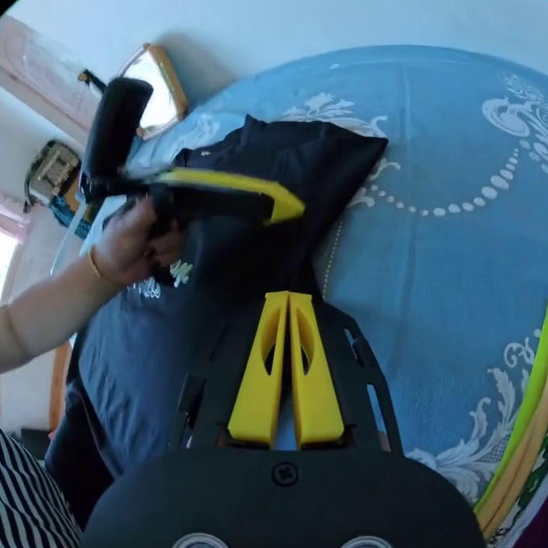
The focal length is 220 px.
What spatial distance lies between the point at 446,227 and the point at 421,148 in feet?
0.40

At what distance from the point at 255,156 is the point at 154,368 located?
36.1 cm

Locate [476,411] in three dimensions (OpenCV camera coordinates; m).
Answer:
(0.151, 0.098, 0.102)

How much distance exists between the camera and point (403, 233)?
0.19 metres

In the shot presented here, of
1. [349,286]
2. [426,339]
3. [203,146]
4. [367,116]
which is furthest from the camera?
[203,146]

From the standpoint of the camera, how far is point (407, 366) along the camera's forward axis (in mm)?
146

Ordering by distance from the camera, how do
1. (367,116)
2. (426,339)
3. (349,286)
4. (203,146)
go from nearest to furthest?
(426,339) → (349,286) → (367,116) → (203,146)

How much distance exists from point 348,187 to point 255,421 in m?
0.24

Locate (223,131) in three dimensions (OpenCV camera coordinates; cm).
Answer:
(-12.8, -35.3, 49.5)

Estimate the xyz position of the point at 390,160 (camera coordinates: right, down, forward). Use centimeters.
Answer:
(13.7, -14.1, 23.3)

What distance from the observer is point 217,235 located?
314 mm

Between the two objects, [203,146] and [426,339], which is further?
[203,146]

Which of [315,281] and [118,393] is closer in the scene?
[315,281]

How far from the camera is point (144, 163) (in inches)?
30.80

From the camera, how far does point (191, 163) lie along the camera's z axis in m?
0.48

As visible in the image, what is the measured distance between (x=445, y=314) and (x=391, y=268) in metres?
0.06

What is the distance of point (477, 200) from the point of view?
16.2 centimetres

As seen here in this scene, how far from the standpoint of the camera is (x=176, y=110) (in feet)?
2.43

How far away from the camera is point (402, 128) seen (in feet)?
0.80

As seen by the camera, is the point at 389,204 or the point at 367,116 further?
the point at 367,116

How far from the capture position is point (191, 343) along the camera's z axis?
26.5cm

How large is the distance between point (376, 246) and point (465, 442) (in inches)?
7.42

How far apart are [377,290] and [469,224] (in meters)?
0.11
